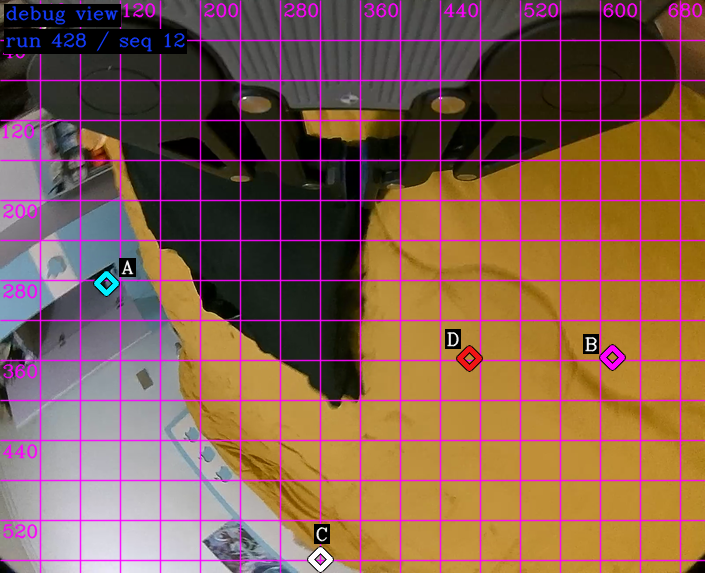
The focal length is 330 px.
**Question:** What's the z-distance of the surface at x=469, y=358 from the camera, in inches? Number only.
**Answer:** 8.6

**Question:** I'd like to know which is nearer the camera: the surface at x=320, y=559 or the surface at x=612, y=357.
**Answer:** surface at x=612, y=357

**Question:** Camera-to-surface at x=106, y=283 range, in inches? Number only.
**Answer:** 75.9

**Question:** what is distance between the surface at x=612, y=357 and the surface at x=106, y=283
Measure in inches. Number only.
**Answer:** 103.6

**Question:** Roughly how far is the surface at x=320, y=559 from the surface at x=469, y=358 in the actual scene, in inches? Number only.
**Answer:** 81.0

